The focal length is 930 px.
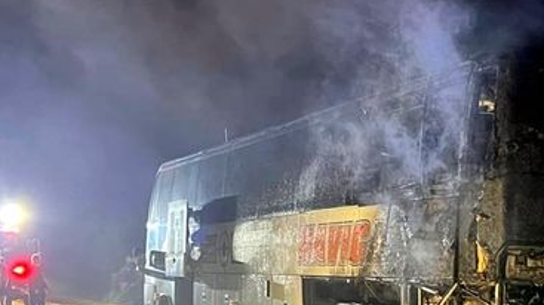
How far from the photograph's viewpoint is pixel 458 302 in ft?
26.9

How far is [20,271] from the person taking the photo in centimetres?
2420

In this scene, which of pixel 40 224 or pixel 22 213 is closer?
pixel 22 213

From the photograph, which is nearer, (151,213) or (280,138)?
(280,138)

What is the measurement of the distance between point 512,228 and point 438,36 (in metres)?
3.23

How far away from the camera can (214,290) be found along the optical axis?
15.2 metres

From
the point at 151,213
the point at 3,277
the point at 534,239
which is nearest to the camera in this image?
the point at 534,239

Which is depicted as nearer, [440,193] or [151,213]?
[440,193]

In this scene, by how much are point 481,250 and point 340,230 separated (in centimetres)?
308

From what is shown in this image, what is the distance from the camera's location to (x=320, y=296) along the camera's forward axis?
37.7ft

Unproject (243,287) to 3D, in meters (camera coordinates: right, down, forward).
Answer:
(-0.42, 2.02, 13.81)

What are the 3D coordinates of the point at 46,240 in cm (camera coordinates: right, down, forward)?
(-1523, 597, 6285)

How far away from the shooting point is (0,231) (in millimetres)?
26241

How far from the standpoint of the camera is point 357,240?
1033 centimetres

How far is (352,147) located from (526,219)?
134 inches

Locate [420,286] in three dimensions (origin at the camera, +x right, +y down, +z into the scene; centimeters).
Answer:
(142, 129, 887)

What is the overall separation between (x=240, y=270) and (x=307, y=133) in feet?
9.40

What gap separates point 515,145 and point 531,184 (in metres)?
0.37

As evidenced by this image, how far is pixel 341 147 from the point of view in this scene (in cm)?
1116

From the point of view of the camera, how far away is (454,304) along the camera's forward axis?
8255mm

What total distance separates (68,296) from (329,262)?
34.7 metres

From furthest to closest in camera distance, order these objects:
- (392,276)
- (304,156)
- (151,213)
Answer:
(151,213)
(304,156)
(392,276)

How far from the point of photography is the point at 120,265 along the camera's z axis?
45214mm
